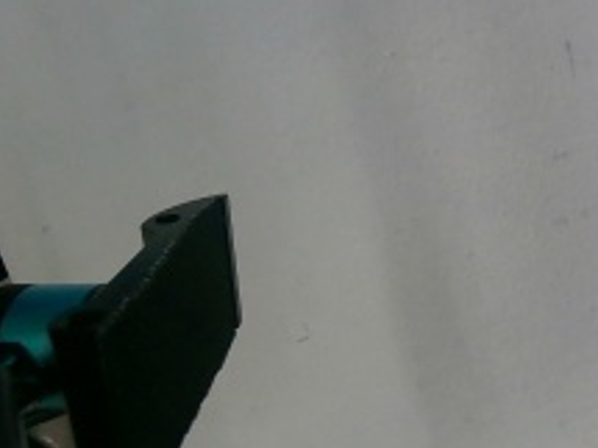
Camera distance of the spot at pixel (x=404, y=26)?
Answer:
227 millimetres
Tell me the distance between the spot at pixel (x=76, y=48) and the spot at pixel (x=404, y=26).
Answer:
123 millimetres
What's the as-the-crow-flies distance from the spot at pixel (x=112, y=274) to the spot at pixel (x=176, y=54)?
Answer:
89 millimetres
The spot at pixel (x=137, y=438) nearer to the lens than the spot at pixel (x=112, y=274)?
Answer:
Yes
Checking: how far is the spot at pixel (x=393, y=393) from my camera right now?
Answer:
255 millimetres
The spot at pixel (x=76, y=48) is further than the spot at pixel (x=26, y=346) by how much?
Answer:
160 millimetres
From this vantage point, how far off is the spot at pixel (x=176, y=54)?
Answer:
236 millimetres
